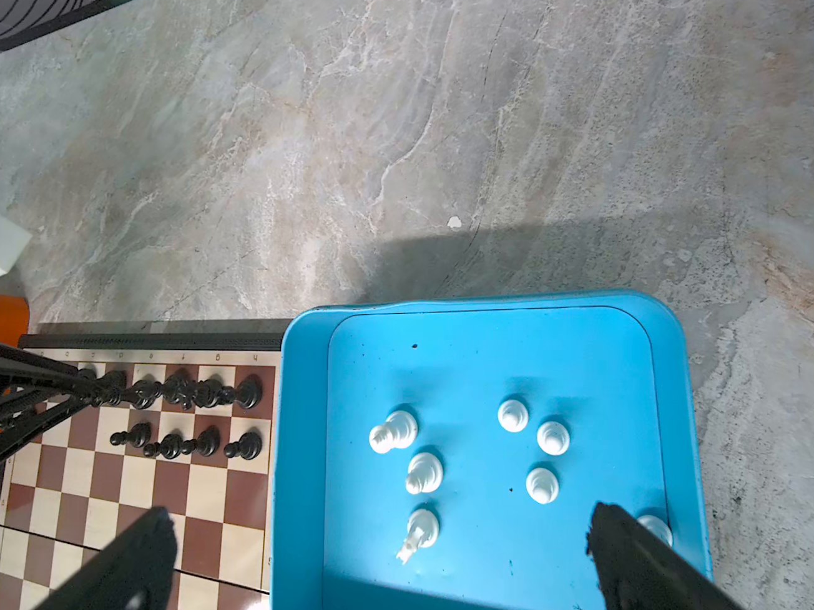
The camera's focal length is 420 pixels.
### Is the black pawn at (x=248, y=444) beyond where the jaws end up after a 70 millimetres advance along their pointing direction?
yes

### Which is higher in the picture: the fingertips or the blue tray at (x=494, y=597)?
the fingertips

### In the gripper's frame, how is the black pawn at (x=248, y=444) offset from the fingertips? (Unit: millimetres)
79 millimetres left, 112 millimetres down and 133 millimetres forward

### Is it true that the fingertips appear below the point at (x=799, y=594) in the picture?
no

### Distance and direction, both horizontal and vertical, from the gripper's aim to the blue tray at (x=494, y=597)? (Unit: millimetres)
62 millimetres right and 147 millimetres down

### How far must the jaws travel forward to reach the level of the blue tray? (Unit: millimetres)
67 millimetres

